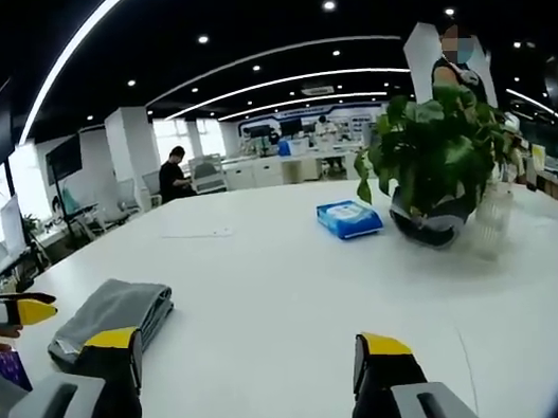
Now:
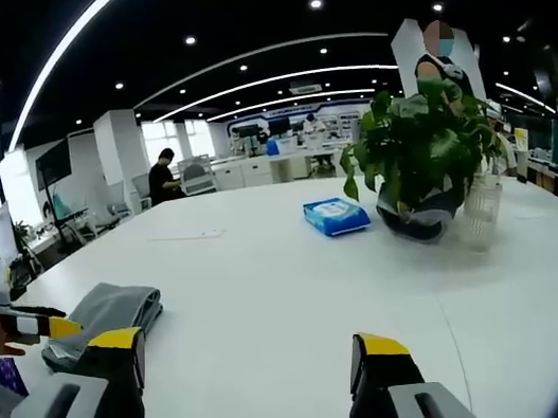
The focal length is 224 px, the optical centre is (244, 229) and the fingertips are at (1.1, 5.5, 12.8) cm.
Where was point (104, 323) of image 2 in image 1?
[113, 319]
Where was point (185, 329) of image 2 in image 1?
[193, 328]
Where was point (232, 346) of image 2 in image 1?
[242, 346]
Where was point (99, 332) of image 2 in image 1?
[98, 331]
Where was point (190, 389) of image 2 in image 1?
[198, 389]
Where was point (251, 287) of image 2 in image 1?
[263, 287]
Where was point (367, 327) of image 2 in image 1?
[372, 328]
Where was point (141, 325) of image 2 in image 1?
[151, 323]
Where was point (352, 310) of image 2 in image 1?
[361, 313]
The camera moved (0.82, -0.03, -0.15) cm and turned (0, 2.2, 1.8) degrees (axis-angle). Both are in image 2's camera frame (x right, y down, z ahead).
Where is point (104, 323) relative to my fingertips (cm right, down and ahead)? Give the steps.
In image 1: (113, 319)
Lens distortion: too large to triangulate
Estimated depth ≈ 25.4 cm
Right of the camera ≈ -20.1 cm
Down from the camera ≈ 13.5 cm
From the fingertips = (right, down, depth) - fingertips = (-20.1, 13.5, 25.4) - (1.1, 5.5, 12.8) = (-21.2, 8.0, 12.6) cm
Is that point where the fingertips would close? no
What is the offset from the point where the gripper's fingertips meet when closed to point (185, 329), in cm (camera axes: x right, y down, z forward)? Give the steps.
In image 1: (193, 328)
Lens distortion: too large to triangulate
Estimated depth ≈ 28.0 cm
Right of the camera ≈ -8.1 cm
Down from the camera ≈ 13.8 cm
From the fingertips = (right, down, depth) - fingertips = (-8.1, 13.8, 28.0) - (1.1, 5.5, 12.8) = (-9.2, 8.3, 15.2) cm
Is that point where the fingertips would close? no
